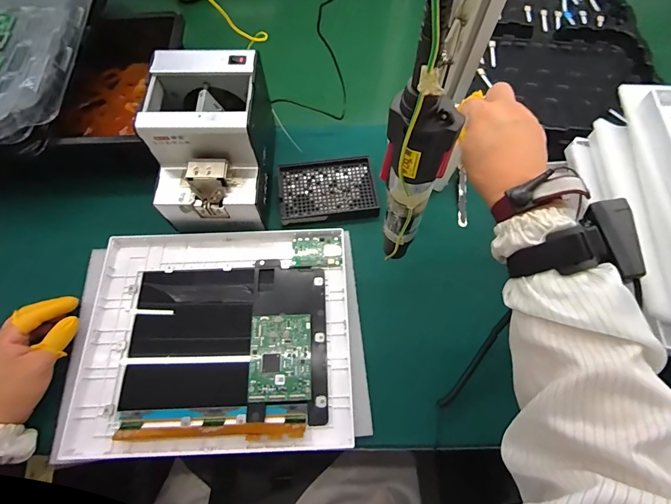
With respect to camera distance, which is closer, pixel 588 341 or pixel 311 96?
pixel 588 341

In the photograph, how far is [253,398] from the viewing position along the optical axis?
1.287 feet

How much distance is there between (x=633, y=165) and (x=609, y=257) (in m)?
0.173

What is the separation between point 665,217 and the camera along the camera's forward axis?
348mm

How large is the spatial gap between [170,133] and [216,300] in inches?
42.99

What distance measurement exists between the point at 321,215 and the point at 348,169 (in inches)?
3.34

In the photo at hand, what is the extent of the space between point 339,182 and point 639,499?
1.410ft

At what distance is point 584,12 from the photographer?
0.656 m

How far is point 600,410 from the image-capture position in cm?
24.0

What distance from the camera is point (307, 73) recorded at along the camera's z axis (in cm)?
93.0

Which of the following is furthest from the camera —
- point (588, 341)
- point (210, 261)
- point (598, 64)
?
point (598, 64)

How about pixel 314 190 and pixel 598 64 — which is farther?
pixel 598 64

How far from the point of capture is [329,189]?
1.671ft

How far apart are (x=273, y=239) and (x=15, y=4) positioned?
20.87 inches

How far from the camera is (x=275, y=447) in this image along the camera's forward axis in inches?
14.73

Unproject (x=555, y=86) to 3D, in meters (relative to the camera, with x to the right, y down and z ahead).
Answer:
(0.359, -0.269, 0.573)

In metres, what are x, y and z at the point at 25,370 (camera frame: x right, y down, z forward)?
(-0.340, 0.130, 0.386)

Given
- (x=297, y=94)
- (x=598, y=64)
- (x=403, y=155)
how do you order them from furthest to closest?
(x=297, y=94) > (x=598, y=64) > (x=403, y=155)

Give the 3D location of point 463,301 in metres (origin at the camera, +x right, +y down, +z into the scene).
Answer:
(0.178, 0.070, 0.492)

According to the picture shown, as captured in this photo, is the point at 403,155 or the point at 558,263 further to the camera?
the point at 558,263

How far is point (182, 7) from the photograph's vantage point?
76.6 centimetres

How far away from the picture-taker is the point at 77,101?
630 mm

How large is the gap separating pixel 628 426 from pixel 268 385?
1.042 feet
